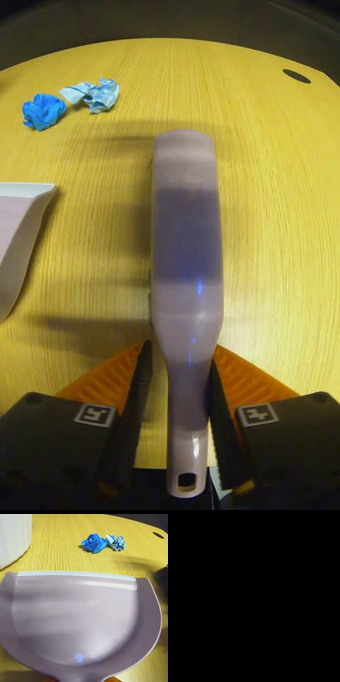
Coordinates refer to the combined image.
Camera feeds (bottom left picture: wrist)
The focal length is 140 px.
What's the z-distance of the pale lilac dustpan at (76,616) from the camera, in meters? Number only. 0.17
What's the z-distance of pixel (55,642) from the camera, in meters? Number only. 0.15
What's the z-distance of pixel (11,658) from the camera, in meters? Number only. 0.13
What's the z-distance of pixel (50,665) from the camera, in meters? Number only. 0.12
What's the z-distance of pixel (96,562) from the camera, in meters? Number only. 0.26
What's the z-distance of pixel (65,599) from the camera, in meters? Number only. 0.18
